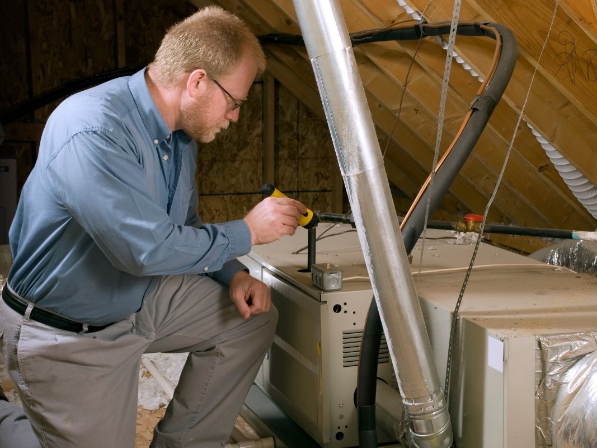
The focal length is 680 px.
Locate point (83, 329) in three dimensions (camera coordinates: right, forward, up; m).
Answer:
(-0.46, 1.46, -0.23)

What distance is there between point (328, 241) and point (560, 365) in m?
1.06

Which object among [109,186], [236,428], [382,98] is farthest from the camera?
[382,98]

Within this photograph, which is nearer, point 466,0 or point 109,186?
point 109,186

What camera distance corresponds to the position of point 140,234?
1.30 metres

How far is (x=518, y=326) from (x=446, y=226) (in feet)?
2.21

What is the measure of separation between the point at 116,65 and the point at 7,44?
0.60 meters

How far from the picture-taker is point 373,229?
43.5 inches

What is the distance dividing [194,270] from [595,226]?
6.13ft

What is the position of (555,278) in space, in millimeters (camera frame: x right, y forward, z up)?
(620, 1631, -132)

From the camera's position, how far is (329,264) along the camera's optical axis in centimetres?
163

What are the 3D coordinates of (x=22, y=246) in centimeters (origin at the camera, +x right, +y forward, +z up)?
(-58, 143, -5)

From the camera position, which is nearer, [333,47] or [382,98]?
[333,47]

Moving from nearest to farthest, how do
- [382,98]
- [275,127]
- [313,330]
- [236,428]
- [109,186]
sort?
[109,186], [313,330], [236,428], [382,98], [275,127]

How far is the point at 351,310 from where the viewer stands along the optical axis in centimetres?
158

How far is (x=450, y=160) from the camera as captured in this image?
1401 mm

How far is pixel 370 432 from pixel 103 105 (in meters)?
0.88

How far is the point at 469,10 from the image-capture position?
1933mm

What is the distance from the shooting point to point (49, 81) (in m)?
3.90

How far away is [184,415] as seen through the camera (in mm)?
1681

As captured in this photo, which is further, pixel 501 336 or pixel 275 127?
pixel 275 127

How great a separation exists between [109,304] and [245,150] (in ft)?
9.84

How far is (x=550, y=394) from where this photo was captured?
1.20 meters
